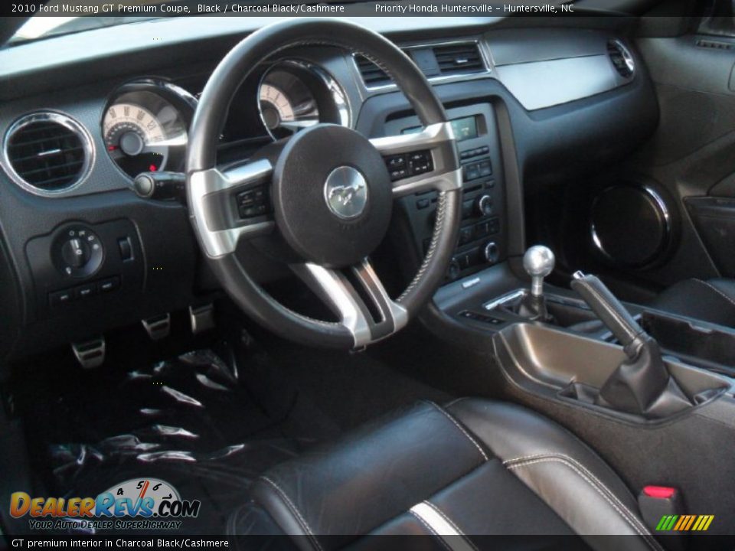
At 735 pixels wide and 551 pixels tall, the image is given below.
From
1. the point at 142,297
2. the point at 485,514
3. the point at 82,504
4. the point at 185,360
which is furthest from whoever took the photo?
the point at 185,360

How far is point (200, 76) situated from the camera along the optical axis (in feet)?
5.21

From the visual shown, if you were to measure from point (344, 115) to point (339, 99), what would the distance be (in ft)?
0.12

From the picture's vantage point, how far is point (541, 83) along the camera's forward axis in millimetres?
2248

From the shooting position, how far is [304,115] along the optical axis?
1.77 m

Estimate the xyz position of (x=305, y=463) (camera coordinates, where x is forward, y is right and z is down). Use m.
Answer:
(1.41, -0.11, 0.34)

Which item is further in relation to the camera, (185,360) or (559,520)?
(185,360)

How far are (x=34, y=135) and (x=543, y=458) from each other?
3.56 ft

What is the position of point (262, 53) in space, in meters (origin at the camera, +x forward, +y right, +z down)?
(1.23, -0.16, -0.35)

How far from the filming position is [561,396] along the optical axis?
1562mm

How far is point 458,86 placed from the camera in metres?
1.99

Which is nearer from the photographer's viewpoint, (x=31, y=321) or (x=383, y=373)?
(x=31, y=321)

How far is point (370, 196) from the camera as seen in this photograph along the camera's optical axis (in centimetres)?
135

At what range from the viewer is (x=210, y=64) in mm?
1597

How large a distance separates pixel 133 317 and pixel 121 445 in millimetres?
603

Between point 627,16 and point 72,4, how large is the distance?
70.2 inches

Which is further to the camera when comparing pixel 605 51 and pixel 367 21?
pixel 605 51

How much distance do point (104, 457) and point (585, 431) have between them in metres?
1.23

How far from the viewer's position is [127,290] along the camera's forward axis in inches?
60.9

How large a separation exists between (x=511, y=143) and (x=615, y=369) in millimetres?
776

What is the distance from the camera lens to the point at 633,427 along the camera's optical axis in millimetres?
1425

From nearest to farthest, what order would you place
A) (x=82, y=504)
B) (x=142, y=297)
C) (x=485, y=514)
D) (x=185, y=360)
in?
(x=485, y=514)
(x=142, y=297)
(x=82, y=504)
(x=185, y=360)

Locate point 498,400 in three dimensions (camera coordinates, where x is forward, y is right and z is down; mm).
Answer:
(1665, 276, 265)
